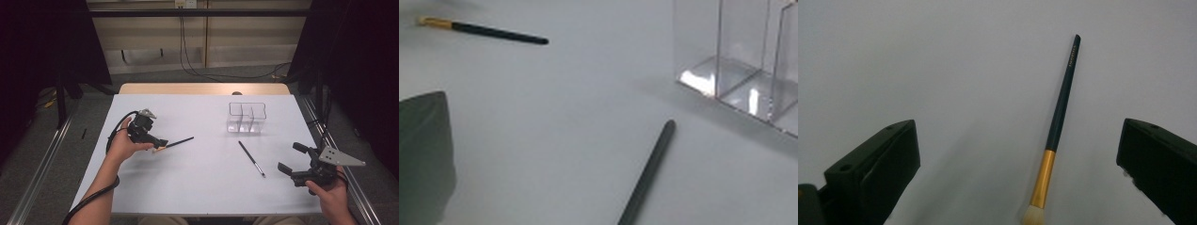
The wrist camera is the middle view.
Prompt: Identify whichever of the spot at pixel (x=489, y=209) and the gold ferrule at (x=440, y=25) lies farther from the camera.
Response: gold ferrule at (x=440, y=25)

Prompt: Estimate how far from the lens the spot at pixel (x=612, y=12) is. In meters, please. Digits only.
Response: 0.453

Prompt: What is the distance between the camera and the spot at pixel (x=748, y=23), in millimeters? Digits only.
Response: 253

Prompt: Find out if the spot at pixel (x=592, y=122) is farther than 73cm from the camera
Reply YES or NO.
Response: NO

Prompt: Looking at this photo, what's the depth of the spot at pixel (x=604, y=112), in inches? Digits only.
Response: 12.0

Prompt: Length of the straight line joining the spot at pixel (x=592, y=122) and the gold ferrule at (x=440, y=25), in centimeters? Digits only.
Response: 23.6

